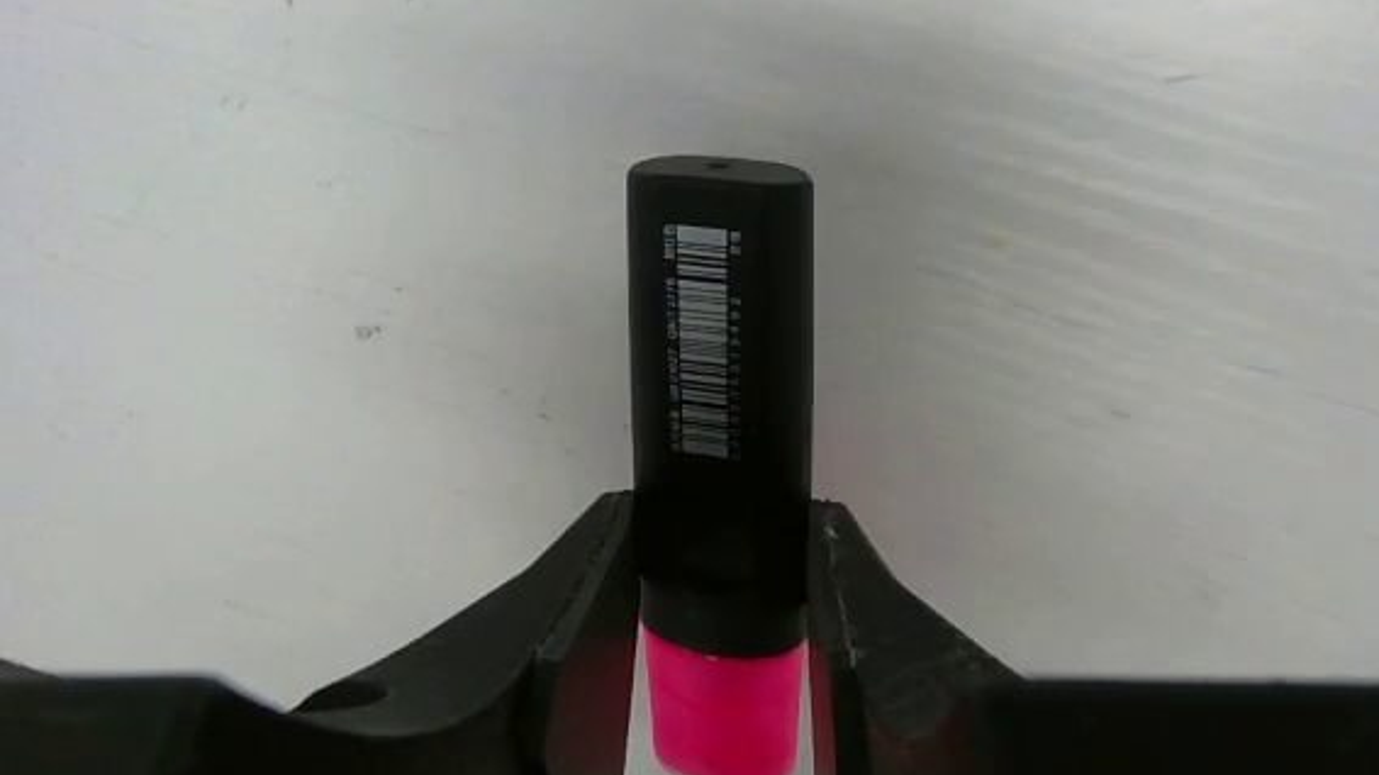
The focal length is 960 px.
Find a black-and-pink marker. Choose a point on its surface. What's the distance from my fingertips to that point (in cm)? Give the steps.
Where the fingertips would meet: pixel (726, 521), depth ≈ 14.9 cm
Black-and-pink marker: pixel (717, 227), depth ≈ 11.5 cm
Forward = object depth - fingertip depth = 11.5 - 14.9 = -3.4 cm
Right of the fingertips ≈ 0.0 cm
Down from the fingertips ≈ -3.9 cm
Total distance = √(forward² + right² + down²) = √((-3.4)² + 0.0² + (-3.9)²) = 5.2 cm
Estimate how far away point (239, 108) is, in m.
0.173
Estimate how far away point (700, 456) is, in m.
0.128
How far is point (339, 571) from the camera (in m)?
0.220
